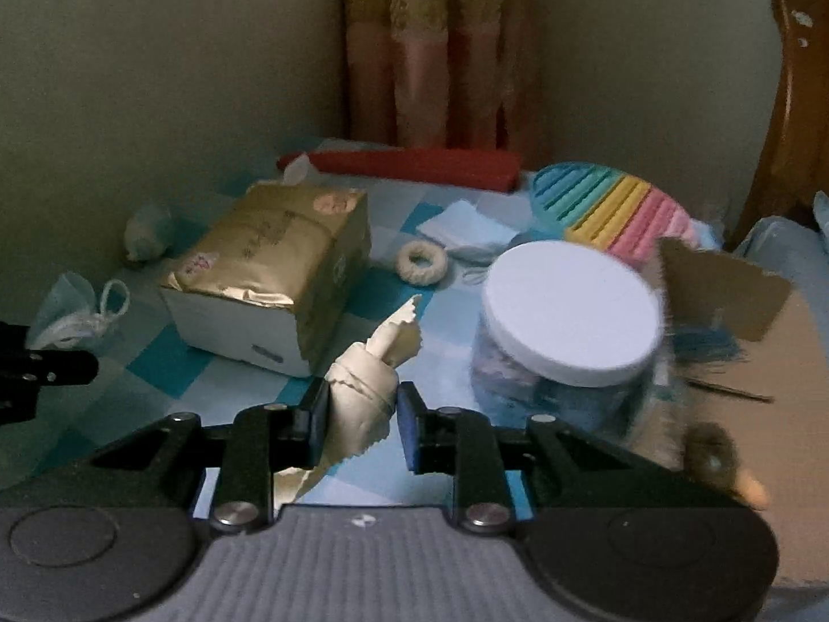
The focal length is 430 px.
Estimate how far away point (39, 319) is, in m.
0.18
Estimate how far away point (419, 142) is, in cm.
55.9
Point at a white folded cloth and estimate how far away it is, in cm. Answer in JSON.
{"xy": [464, 226], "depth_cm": 32.4}
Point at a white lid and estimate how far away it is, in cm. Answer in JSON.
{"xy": [573, 311], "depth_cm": 18.6}
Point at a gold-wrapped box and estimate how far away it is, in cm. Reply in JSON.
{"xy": [276, 271], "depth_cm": 23.1}
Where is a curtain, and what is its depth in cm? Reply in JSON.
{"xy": [436, 43], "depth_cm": 46.6}
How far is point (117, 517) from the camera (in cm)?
5.3
